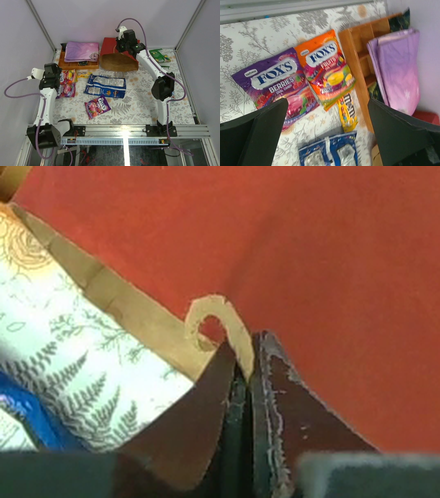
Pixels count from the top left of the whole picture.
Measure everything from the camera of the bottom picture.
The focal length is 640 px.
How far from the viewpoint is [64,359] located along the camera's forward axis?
410 mm

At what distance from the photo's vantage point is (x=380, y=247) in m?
0.230

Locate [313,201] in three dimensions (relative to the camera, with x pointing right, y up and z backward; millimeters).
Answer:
(35, 49, -234)

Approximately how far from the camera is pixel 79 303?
0.411m

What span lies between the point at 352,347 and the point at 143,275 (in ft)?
0.252

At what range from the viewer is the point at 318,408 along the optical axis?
95mm

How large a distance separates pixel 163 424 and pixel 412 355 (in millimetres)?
148

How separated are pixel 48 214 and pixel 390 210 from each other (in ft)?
0.413

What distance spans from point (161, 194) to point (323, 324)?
7.7cm

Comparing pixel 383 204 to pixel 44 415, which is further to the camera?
pixel 44 415

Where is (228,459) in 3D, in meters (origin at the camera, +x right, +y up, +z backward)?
(0.001, -0.015, -0.077)

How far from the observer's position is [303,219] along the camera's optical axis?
233 mm

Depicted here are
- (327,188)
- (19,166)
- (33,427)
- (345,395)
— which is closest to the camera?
(345,395)

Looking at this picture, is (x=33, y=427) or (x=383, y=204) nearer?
(x=383, y=204)

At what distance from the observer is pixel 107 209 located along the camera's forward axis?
0.232 meters

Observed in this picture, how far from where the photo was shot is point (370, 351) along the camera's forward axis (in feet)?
0.719

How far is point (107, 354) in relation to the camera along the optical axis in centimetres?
40.6

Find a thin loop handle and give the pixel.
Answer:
(213, 322)
